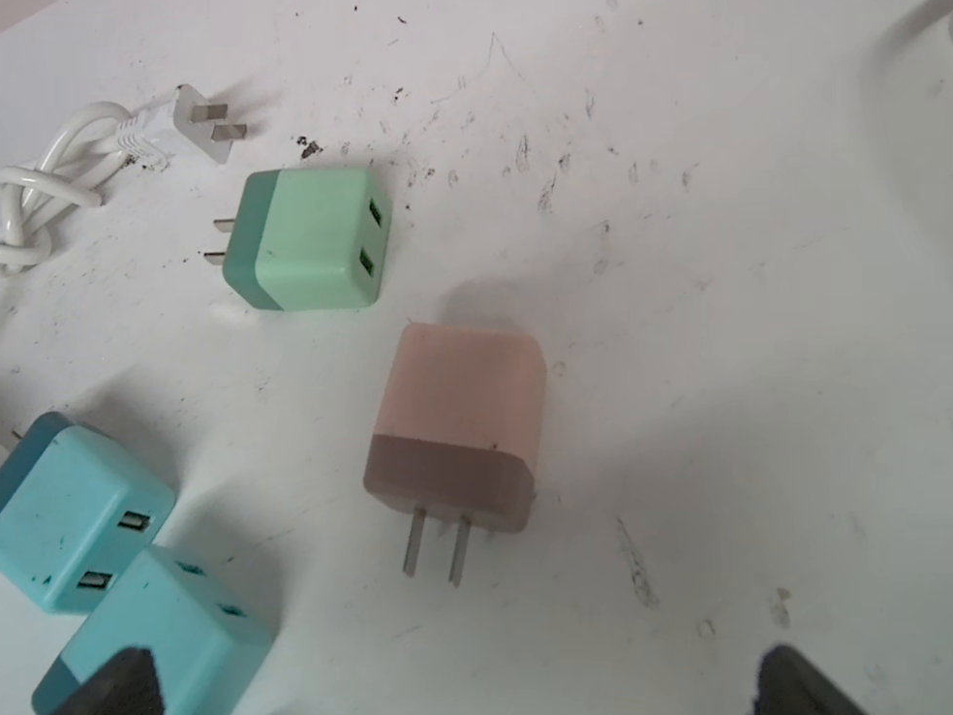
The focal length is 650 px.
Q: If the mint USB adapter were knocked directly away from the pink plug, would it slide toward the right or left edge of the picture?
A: Left
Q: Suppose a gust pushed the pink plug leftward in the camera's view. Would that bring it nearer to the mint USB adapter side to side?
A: Yes
